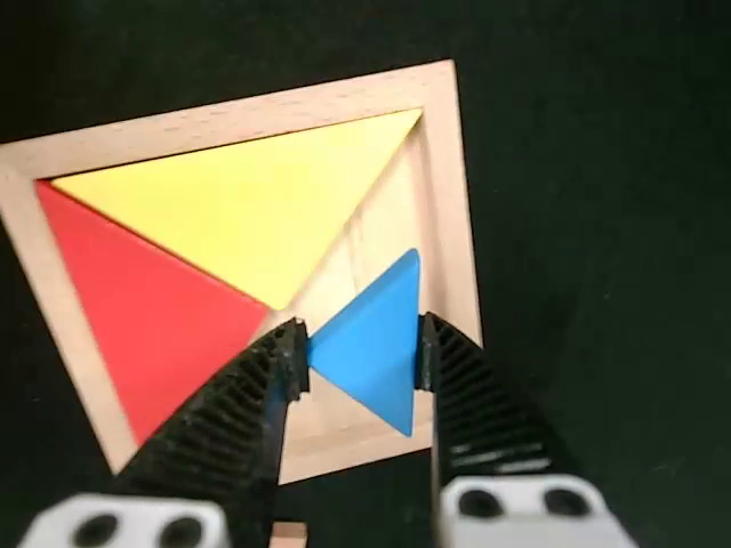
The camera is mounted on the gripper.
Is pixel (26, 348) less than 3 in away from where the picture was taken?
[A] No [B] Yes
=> [A] No
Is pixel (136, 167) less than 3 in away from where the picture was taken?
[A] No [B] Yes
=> [A] No
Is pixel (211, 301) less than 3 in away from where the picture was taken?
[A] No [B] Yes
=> [A] No
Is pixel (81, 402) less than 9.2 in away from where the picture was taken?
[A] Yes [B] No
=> [A] Yes
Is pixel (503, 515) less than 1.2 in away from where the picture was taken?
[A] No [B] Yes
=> [A] No
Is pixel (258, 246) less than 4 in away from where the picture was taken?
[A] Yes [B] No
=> [B] No
